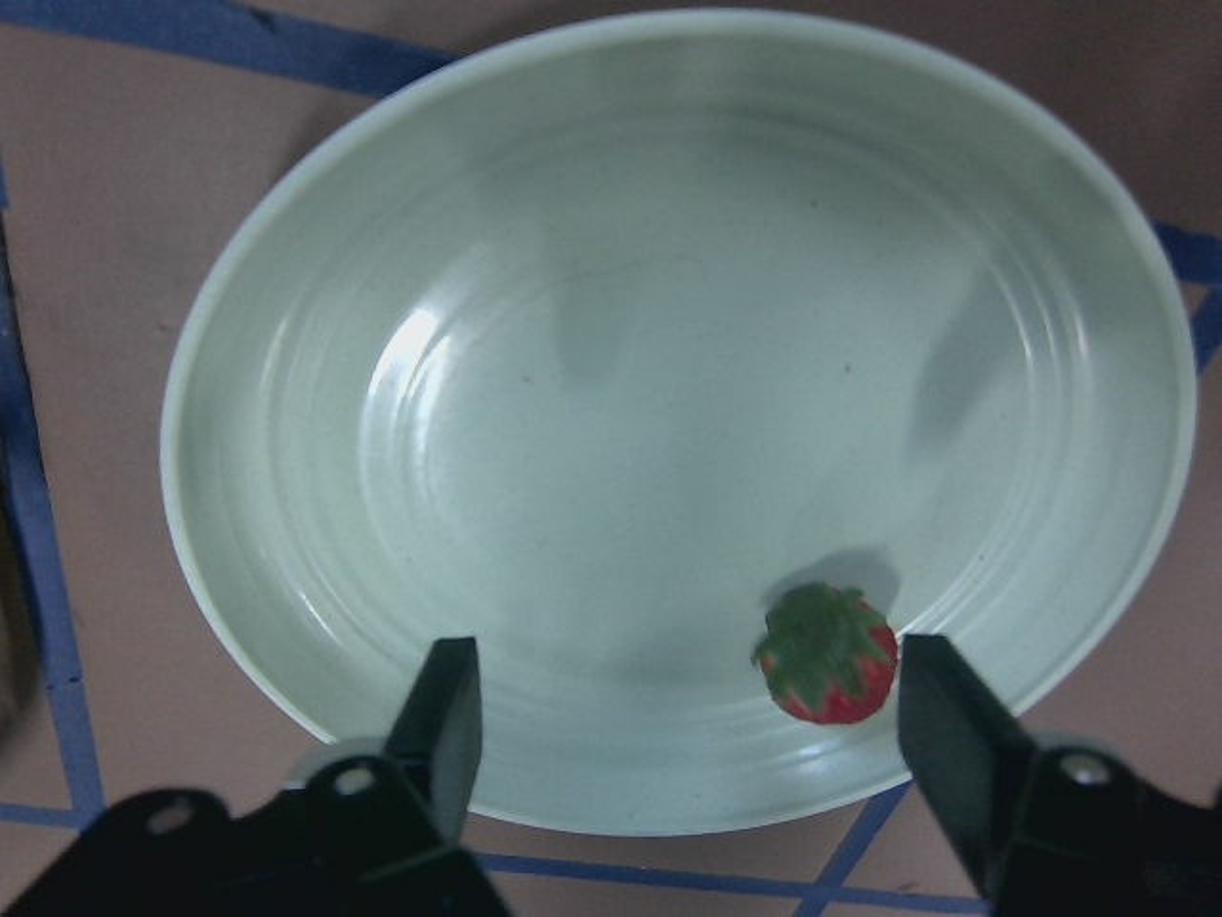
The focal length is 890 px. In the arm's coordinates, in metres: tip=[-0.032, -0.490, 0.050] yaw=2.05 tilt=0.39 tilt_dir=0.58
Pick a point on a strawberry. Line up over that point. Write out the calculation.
Strawberry: at (825, 658)
Where the gripper would land: (672, 514)
Gap right in the picture ≈ 0.034 m
Gap up in the picture ≈ -0.030 m
Picture right, in the arm's axes = (cos(yaw), sin(yaw)) = (cos(2.05), sin(2.05)) = (-0.461, 0.887)
Picture up, in the arm's axes = (-sin(yaw), cos(yaw)) = (-0.887, -0.461)
Move = gap right × picture right + gap up × picture up = 0.034 × (-0.461, 0.887) + (-0.030) × (-0.887, -0.461) = (0.011, 0.044) m
Target = tip + move = (-0.032, -0.490) + (0.011, 0.044) = (-0.021, -0.446) m
Length of the move = √(0.011² + 0.044²) = 0.045 m
Lined up before moving (within 0.02 m)? 0.045 ≥ 0.02, so no
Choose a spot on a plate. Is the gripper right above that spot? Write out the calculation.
Plate: at (659, 319)
Where the gripper would land: (672, 514)
Gap right in the picture ≈ -0.002 m
Gap up in the picture ≈ 0.047 m
Picture right, in the arm's axes = (cos(yaw), sin(yaw)) = (cos(2.05), sin(2.05)) = (-0.461, 0.887)
Picture up, in the arm's axes = (-sin(yaw), cos(yaw)) = (-0.887, -0.461)
Move = gap right × picture right + gap up × picture up = -0.002 × (-0.461, 0.887) + 0.047 × (-0.887, -0.461) = (-0.041, -0.023) m
Target = tip + move = (-0.032, -0.490) + (-0.041, -0.023) = (-0.073, -0.513) m
Length of the move = √((-0.041)² + (-0.023)²) = 0.047 m
Lined up (within 0.02 m)? 0.047 ≥ 0.02, so no
